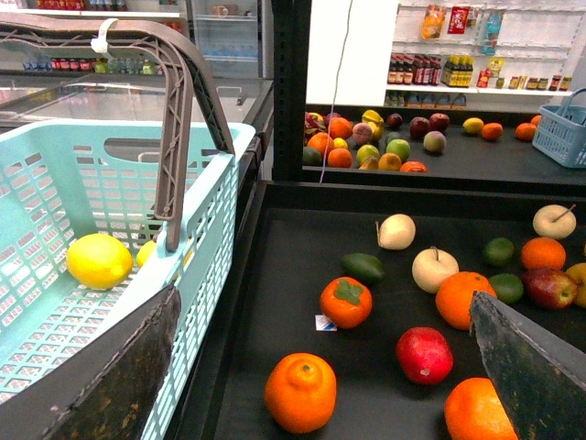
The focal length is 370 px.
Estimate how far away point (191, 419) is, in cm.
40.6
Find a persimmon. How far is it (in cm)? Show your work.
Location: (346, 302)
Endpoints: (327, 284), (365, 319)
Size in the image = sqrt((365 - 327)^2 + (319 - 284)^2) = 52 px
Real size: about 8.4 cm
Distance = focal length * real size / size in the image = 370 * 8.4 / 52 = 59.8 cm
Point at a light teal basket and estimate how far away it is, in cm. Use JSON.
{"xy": [55, 183], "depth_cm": 46.7}
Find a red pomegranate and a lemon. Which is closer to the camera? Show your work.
Red pomegranate: at (424, 355), depth: about 50.7 cm
Lemon: at (98, 260), depth: about 43.5 cm
Comparison: 43.5 < 50.7
Answer: lemon
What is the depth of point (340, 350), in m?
0.580
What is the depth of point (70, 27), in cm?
21.8
